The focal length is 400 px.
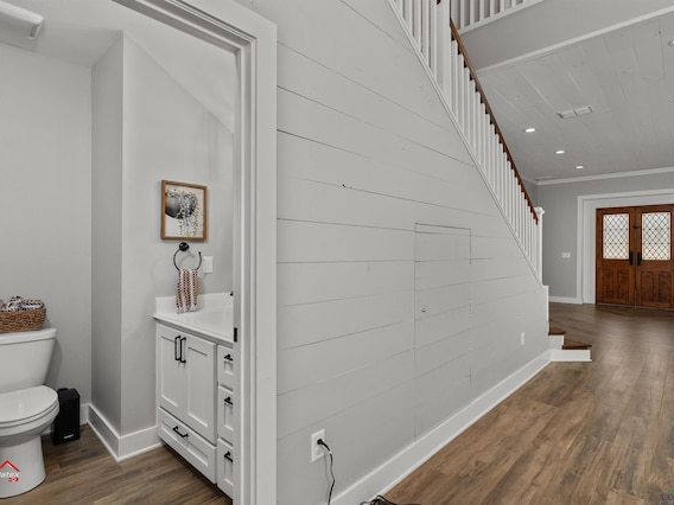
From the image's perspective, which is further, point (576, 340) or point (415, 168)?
point (576, 340)

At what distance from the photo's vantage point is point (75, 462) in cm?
226

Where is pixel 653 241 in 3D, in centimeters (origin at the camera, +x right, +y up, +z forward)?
(611, 22, 766)

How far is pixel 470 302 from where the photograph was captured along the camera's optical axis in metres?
2.76

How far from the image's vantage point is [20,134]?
2.56 metres

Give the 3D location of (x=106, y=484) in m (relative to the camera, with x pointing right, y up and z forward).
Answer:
(-1.20, -1.21, 2.05)

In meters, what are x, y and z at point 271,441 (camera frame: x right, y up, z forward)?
(-0.24, -0.70, 1.46)

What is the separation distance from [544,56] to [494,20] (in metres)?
0.49

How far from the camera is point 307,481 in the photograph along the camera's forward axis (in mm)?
1621

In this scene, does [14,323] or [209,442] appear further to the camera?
[14,323]

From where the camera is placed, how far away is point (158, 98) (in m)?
2.51

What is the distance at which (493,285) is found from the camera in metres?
3.10

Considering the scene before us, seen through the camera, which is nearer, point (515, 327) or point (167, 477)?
point (167, 477)

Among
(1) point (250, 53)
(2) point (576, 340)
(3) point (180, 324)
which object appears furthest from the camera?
(2) point (576, 340)

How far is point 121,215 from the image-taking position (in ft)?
7.75

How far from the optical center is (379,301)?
1.96 metres

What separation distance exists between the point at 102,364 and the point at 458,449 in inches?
91.8

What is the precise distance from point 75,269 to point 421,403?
8.12 feet

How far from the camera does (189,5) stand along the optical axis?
1.23m

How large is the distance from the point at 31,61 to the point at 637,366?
5.73 metres

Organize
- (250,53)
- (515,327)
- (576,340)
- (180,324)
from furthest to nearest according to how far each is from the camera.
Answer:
1. (576,340)
2. (515,327)
3. (180,324)
4. (250,53)

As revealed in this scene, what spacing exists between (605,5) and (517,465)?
112 inches

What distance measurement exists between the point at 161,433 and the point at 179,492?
53 centimetres
